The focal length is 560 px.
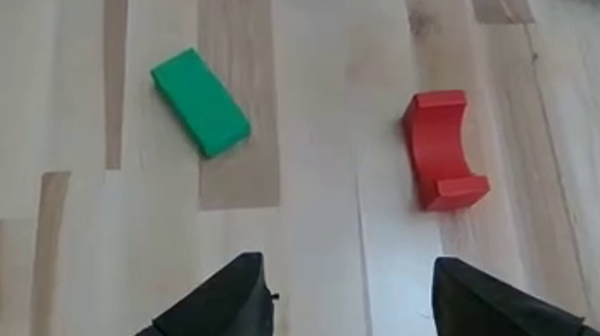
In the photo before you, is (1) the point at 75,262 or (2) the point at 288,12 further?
(2) the point at 288,12

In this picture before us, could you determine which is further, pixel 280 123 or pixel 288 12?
pixel 288 12

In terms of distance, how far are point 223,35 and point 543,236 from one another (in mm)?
223

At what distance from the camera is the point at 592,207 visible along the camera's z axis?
0.32 metres

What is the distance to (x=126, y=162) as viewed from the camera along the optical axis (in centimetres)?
31.6

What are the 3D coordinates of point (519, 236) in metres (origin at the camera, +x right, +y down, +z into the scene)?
(0.123, 0.039, 0.312)

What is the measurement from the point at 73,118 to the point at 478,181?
0.23m

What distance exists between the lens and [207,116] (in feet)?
1.03

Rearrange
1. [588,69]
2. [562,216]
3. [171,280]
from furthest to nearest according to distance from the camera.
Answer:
[588,69] → [562,216] → [171,280]

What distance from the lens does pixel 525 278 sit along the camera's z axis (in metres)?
0.30

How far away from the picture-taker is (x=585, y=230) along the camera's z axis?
31.5cm

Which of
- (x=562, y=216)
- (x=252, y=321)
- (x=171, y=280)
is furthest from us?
(x=562, y=216)

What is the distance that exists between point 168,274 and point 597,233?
0.24 metres

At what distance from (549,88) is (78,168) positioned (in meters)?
0.28

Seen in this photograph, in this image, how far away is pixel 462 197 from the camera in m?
0.29

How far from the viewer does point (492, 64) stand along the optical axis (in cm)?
34.9

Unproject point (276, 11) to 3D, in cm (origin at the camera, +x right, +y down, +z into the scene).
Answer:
(-1.5, -9.9, 35.5)

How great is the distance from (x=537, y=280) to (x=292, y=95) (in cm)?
17.3

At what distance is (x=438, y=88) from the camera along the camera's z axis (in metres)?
0.34

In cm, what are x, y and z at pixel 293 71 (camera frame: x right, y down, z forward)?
(-0.4, -5.8, 34.1)

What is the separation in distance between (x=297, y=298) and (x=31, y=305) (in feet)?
0.45

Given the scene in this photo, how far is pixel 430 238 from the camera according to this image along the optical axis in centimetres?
30.9

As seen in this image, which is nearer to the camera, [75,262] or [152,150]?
[75,262]
